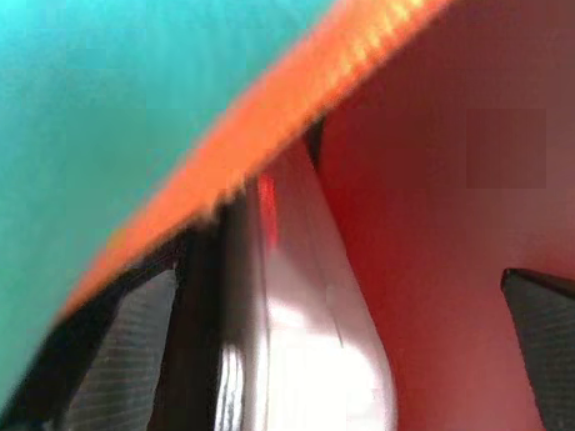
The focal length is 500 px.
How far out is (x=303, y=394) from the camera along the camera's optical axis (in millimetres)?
90

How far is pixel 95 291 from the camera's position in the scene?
0.07 metres

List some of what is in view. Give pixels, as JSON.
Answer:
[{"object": "white box", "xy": [300, 387]}]

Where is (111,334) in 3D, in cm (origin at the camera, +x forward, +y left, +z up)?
(6.7, 2.4, -1.6)

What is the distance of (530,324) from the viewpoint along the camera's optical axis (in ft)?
0.29

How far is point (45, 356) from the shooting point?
2.49 inches

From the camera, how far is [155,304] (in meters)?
0.09

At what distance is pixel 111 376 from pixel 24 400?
0.01 m

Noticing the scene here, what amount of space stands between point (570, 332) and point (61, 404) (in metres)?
0.07

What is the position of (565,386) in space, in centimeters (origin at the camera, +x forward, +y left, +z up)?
(7.6, -4.5, -2.8)

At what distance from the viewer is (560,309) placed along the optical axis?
7.8 cm

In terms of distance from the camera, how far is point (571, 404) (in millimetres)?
74

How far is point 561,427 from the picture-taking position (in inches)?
3.00
